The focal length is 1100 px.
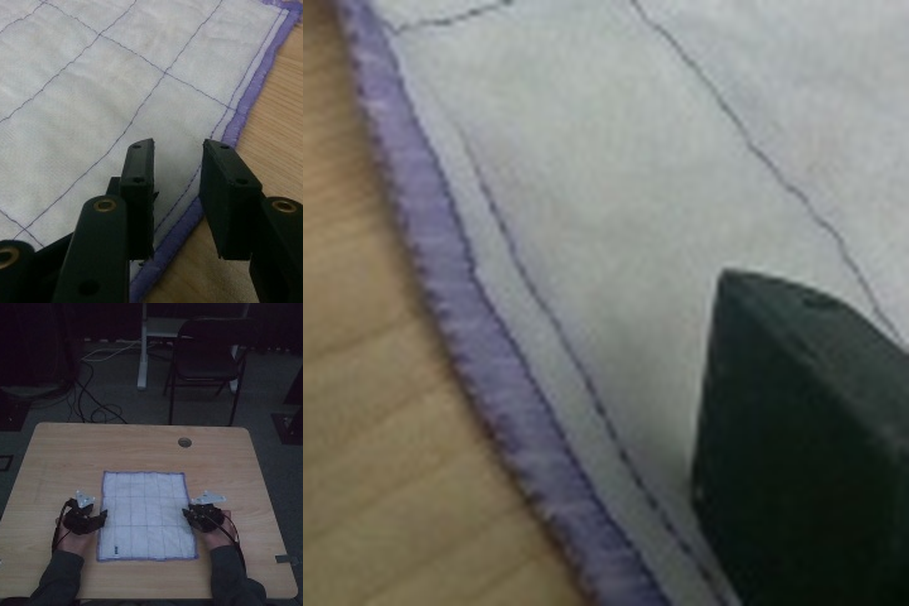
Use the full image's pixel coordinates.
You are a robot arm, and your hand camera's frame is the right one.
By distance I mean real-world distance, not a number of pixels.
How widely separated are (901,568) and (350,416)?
56mm

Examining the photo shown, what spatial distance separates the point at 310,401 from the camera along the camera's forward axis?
108 millimetres

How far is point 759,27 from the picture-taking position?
5.79 inches

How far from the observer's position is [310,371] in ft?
0.360

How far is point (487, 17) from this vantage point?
13.8 centimetres

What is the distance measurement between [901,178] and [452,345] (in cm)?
5.9

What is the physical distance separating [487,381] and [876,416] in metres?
0.048

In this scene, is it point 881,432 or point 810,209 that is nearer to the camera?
point 881,432

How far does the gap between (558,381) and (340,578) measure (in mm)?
31

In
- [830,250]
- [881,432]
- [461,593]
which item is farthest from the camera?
[830,250]

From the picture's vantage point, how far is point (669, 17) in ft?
0.476

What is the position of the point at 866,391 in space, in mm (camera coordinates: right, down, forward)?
(17, 6, 79)

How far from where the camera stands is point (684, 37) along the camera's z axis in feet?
0.471

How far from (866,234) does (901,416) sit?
0.198 ft

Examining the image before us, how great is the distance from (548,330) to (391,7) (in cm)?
4.8

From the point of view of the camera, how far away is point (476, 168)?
0.127 m

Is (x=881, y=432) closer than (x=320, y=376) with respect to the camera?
Yes

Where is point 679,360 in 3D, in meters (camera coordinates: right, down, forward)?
(0.007, 0.006, 0.120)

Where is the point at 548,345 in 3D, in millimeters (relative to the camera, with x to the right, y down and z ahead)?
(-6, 5, 117)

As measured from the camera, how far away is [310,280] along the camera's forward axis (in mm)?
115

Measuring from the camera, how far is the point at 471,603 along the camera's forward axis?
0.335 ft

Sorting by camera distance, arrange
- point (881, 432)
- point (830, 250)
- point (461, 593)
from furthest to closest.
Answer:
point (830, 250)
point (461, 593)
point (881, 432)
